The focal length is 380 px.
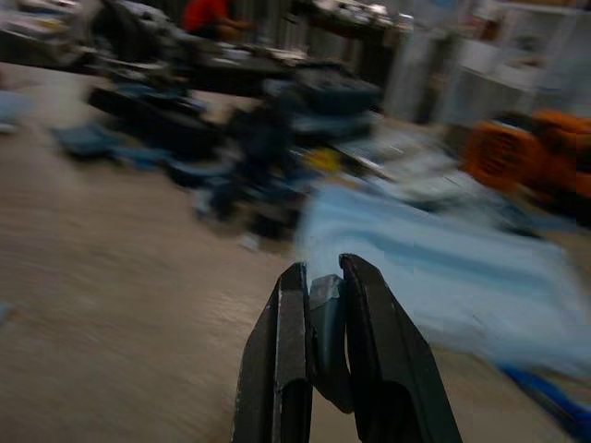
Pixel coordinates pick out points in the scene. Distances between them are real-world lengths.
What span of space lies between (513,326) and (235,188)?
229 millimetres

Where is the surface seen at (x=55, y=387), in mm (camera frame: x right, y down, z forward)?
(-112, 80, 174)

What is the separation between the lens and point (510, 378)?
20.5cm

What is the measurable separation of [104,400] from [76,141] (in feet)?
0.979

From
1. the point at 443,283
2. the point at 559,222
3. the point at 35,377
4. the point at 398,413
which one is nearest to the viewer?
the point at 398,413

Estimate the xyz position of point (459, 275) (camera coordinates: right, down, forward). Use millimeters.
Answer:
(108, 39, 246)

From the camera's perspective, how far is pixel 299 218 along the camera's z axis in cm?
29.4

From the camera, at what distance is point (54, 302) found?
0.720 ft

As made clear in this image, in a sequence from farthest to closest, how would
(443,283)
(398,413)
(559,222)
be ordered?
(559,222)
(443,283)
(398,413)

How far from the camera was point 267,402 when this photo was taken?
0.063 metres

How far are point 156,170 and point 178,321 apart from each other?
0.694 feet

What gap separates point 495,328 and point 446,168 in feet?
0.741

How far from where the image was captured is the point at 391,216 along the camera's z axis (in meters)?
0.269

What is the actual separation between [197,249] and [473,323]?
0.191 metres

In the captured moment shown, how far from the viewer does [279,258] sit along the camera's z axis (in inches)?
10.83

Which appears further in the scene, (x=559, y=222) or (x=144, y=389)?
(x=559, y=222)

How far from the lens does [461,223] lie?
27.0cm

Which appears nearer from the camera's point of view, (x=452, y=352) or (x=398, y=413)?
(x=398, y=413)

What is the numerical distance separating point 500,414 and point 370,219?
0.136m

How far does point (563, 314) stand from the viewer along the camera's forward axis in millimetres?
226

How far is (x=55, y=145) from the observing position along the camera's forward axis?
42.2cm

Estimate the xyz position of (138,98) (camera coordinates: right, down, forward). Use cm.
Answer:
(-17.4, -13.2, 41.5)

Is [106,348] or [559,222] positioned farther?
[559,222]
